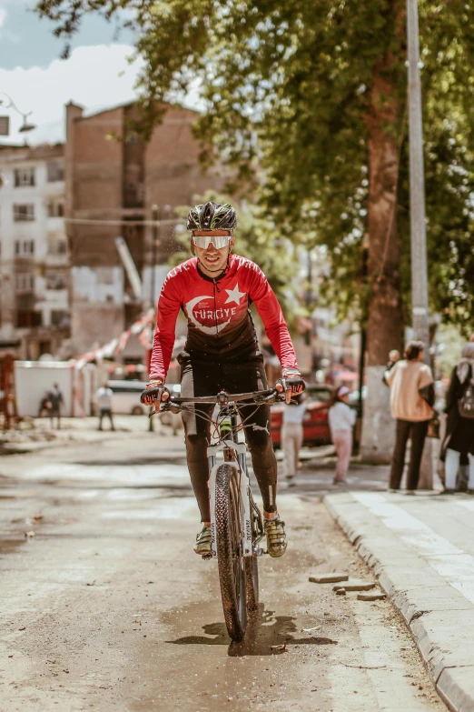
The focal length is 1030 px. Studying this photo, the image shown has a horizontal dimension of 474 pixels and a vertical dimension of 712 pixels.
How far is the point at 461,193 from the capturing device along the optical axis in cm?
2267

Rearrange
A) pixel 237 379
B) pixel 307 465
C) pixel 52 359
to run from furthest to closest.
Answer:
pixel 52 359 > pixel 307 465 > pixel 237 379

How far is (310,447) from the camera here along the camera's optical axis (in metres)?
25.8

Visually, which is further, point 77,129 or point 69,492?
point 77,129

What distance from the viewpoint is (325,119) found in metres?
19.7

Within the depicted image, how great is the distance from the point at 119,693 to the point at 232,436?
164 cm

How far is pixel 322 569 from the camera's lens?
7574 mm

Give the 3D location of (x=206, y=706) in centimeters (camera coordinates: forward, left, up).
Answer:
(404, 12, -138)

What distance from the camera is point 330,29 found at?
677 inches

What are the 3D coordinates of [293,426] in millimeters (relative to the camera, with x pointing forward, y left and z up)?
(15945, -880, -1084)

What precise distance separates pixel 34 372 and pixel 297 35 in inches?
1231

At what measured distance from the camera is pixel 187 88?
2161 cm

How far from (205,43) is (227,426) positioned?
53.4ft

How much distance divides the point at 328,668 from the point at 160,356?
1930 millimetres

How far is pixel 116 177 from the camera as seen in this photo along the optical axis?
67.1 metres

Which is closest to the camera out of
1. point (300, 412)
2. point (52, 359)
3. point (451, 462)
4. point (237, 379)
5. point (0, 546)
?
point (237, 379)

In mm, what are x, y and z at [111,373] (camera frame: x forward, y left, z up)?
(59625, 7292, -1000)

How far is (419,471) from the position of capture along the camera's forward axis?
12742mm

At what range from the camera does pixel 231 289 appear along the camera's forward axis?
5613 mm

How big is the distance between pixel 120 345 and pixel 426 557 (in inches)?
1626

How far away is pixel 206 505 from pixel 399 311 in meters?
13.5

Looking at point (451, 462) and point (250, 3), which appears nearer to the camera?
point (451, 462)
